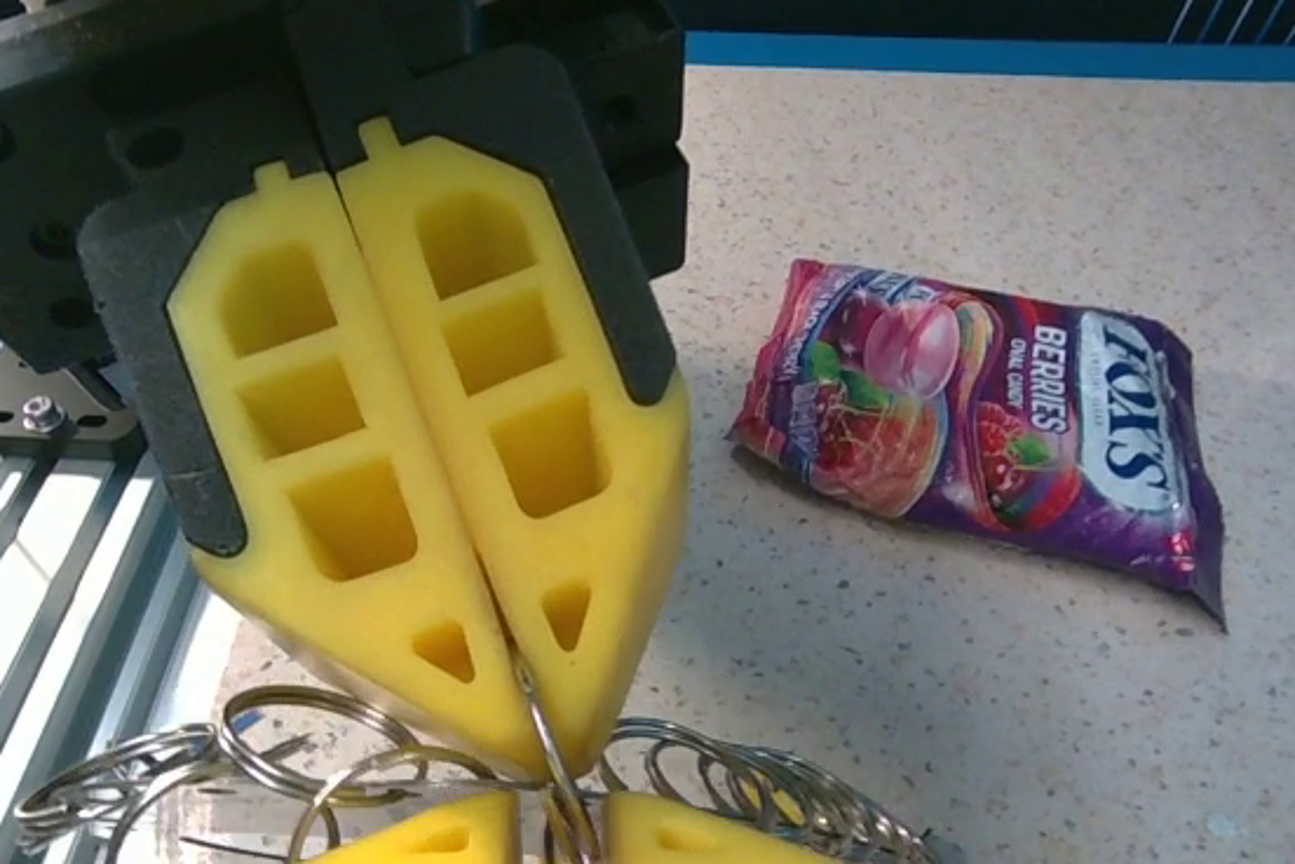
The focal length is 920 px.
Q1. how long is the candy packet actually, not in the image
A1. 15.7 centimetres

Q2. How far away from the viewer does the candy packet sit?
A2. 30.5 centimetres

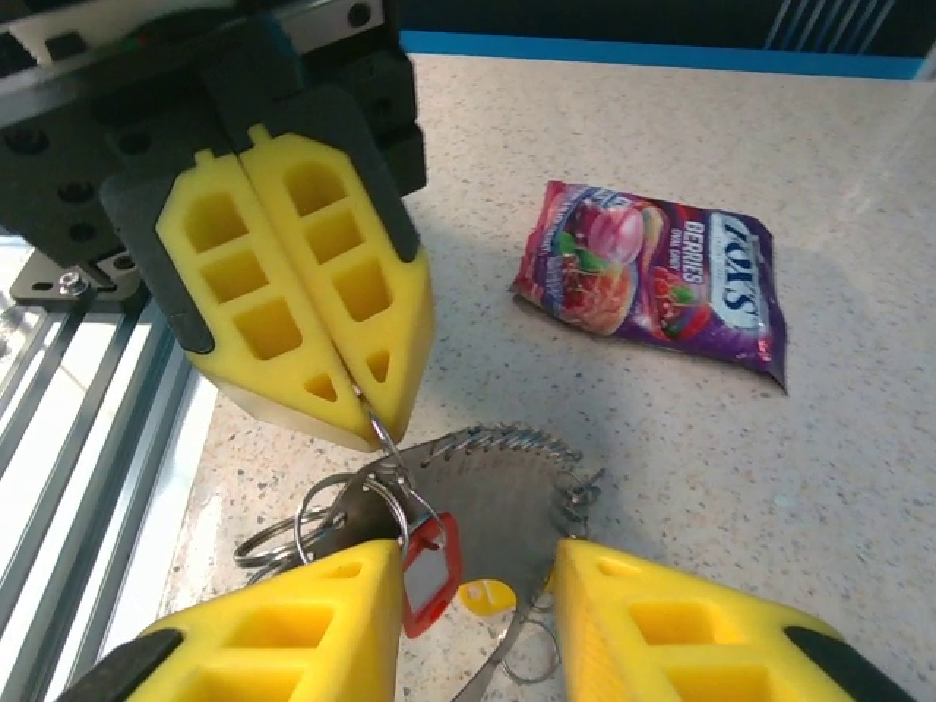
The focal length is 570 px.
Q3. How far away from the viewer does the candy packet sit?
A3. 32.8 centimetres

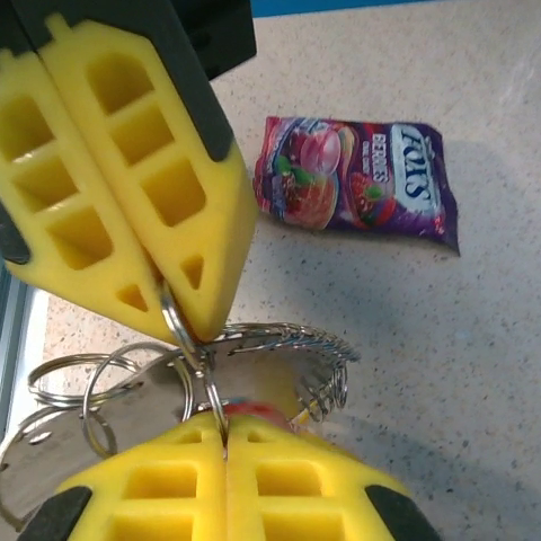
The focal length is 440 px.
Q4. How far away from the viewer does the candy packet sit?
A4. 34.4 centimetres

